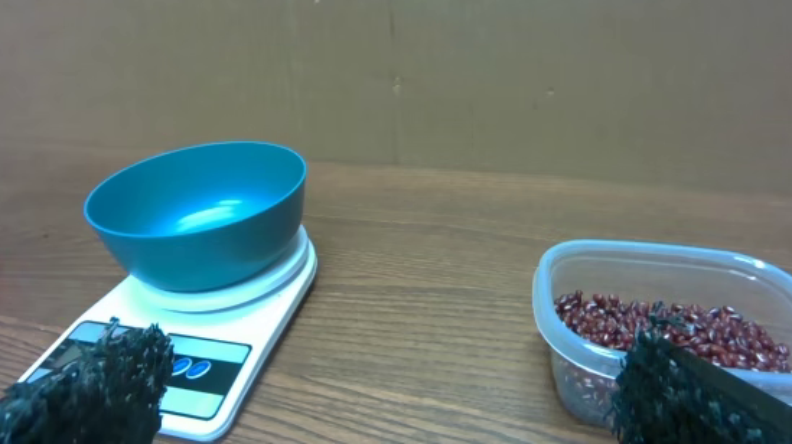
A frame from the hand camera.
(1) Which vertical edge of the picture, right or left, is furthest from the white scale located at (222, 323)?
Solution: Right
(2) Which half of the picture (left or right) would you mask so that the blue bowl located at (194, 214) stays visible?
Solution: Right
